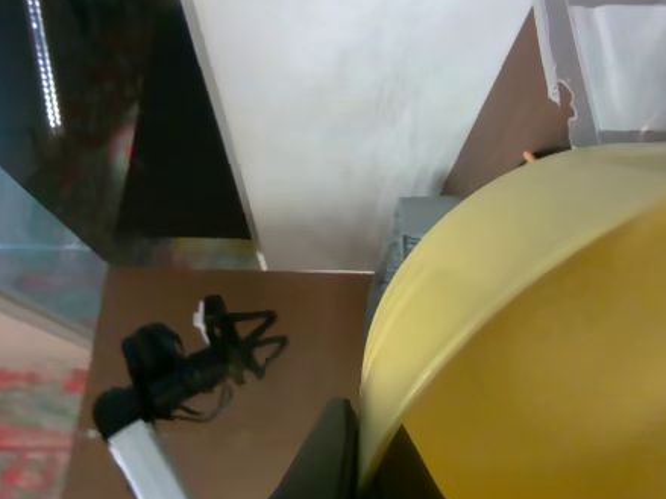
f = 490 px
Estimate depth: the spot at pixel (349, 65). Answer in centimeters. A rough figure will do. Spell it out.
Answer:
sixty-one centimetres
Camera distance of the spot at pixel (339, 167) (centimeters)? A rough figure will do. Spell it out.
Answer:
eighty-three centimetres
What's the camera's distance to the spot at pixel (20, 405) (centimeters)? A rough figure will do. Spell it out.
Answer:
one hundred fifty-eight centimetres
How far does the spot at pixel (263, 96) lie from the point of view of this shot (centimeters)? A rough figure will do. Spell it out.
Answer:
sixty-eight centimetres
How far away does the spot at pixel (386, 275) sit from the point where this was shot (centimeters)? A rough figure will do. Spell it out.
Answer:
one hundred four centimetres
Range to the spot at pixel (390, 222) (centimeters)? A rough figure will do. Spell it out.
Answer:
one hundred two centimetres
